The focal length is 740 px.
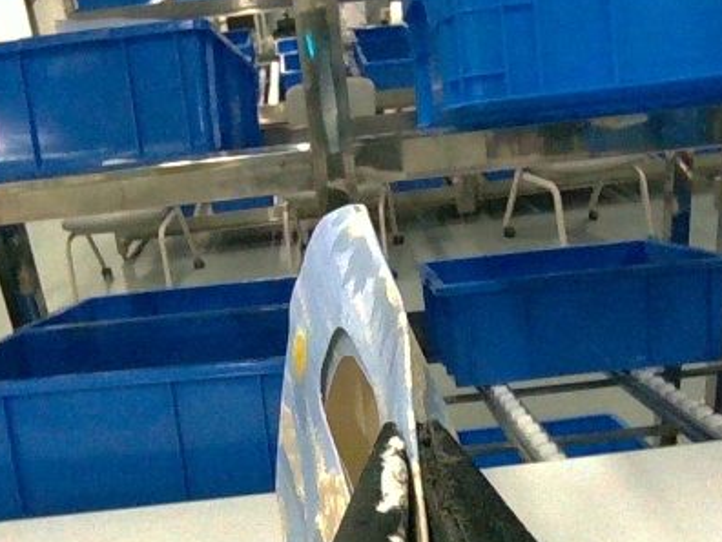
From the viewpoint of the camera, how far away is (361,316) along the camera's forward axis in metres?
0.133

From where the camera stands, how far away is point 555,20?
0.636 metres

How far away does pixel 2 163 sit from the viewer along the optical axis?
0.944m

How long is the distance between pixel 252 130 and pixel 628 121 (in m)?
0.730

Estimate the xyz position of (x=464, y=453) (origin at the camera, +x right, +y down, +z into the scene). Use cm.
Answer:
(1.2, 2.2, 8.8)

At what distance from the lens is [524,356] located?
1.194m

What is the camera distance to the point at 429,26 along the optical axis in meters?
0.697

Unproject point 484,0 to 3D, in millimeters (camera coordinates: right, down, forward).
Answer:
(105, -232, 633)

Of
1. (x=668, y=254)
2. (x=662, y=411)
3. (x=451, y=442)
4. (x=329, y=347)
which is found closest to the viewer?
(x=451, y=442)

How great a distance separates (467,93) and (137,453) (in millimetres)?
530

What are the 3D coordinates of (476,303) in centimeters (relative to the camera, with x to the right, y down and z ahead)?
(18.4, 5.2, 117.4)

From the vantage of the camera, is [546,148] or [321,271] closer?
[321,271]

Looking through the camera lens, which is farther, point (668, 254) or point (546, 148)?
point (668, 254)

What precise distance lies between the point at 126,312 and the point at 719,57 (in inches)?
44.94

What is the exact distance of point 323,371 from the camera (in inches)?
6.18

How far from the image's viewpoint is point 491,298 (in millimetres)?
1173

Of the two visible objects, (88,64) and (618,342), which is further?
(618,342)

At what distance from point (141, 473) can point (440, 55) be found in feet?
1.826

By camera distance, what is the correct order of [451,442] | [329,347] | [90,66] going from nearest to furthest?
[451,442] → [329,347] → [90,66]

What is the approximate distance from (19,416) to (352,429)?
30.55 inches

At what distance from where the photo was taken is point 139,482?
82.6 cm

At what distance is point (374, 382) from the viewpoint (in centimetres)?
12.7

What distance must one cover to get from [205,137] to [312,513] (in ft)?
2.731
